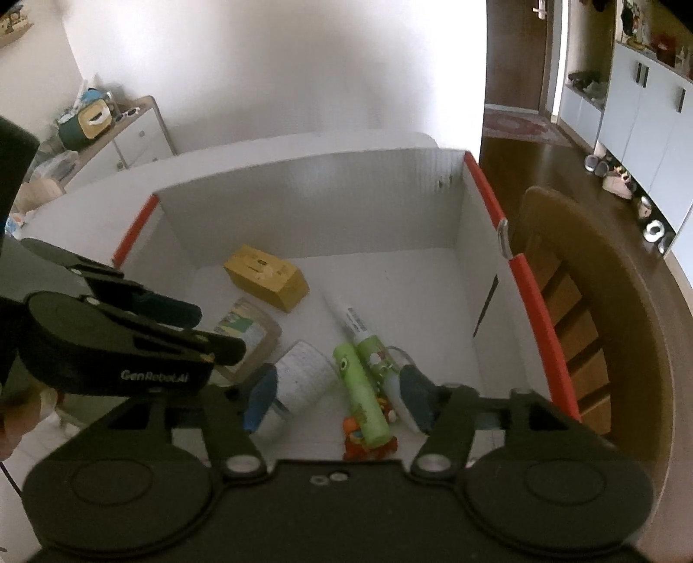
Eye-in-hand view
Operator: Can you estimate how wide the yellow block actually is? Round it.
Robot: 4 cm
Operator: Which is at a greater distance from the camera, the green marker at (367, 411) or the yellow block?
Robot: The yellow block
